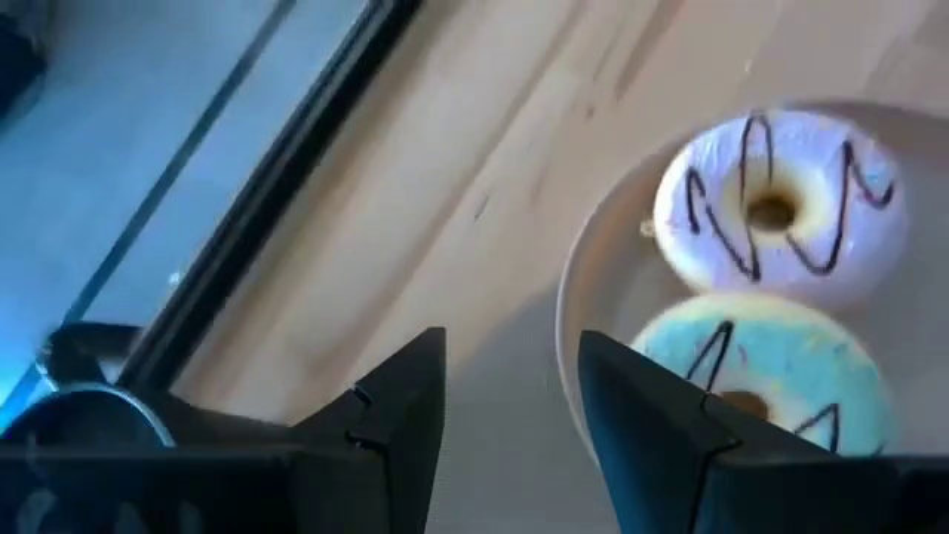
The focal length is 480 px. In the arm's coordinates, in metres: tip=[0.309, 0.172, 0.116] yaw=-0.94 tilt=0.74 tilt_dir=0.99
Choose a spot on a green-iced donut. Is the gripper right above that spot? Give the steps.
Green-iced donut: at (765, 371)
Where the gripper would land: (583, 395)
Offset right in the picture ~ 0.064 m
Offset up in the picture ~ 0.001 m
Picture right, in the arm's axes = (cos(yaw), sin(yaw)) = (cos(-0.94), sin(-0.94)) = (0.590, -0.808)
Picture up, in the arm's axes = (-sin(yaw), cos(yaw)) = (0.808, 0.590)
Move = offset right * picture right + offset up * picture up = 0.064 * (0.590, -0.808) + 0.001 * (0.808, 0.590) = (0.039, -0.051) m
Target = tip + move = (0.309, 0.172) + (0.039, -0.051) = (0.348, 0.121) m
Length of the move = sqrt(0.039**2 + (-0.051)**2) = 0.064 m
Lined up (within 0.02 m)? 0.064 >= 0.02, so no
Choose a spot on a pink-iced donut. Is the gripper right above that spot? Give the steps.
Pink-iced donut: at (774, 200)
Where the gripper would land: (583, 395)
Offset right in the picture ~ 0.081 m
Offset up in the picture ~ 0.066 m
Picture right, in the arm's axes = (cos(yaw), sin(yaw)) = (cos(-0.94), sin(-0.94)) = (0.590, -0.808)
Picture up, in the arm's axes = (-sin(yaw), cos(yaw)) = (0.808, 0.590)
Move = offset right * picture right + offset up * picture up = 0.081 * (0.590, -0.808) + 0.066 * (0.808, 0.590) = (0.101, -0.027) m
Target = tip + move = (0.309, 0.172) + (0.101, -0.027) = (0.410, 0.145) m
Length of the move = sqrt(0.101**2 + (-0.027)**2) = 0.105 m
Lined up (within 0.02 m)? 0.105 >= 0.02, so no
